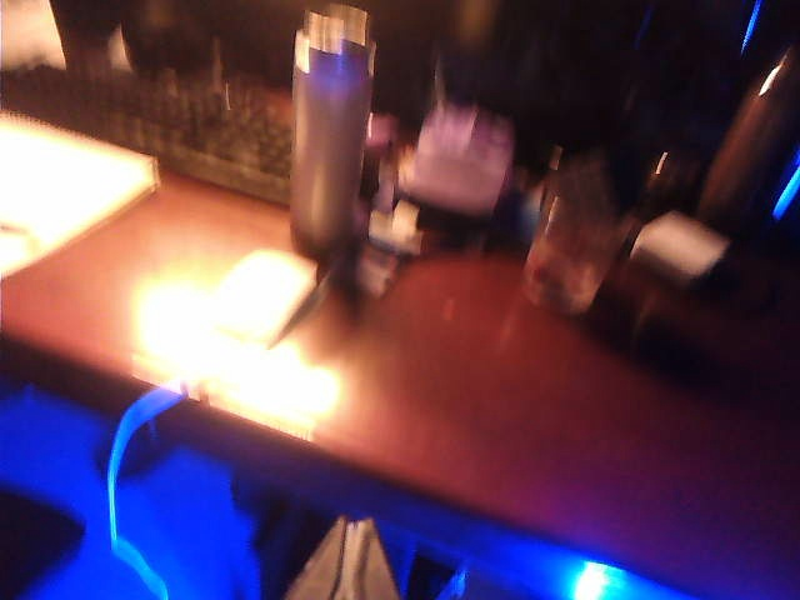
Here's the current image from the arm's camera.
Which way should I jog the tool to line it up with the white bottle near (x=331, y=124), left or right?
=> Left.
remaining TCP advance to the white bottle near (x=331, y=124)? Round it.
=> 0.43 meters.
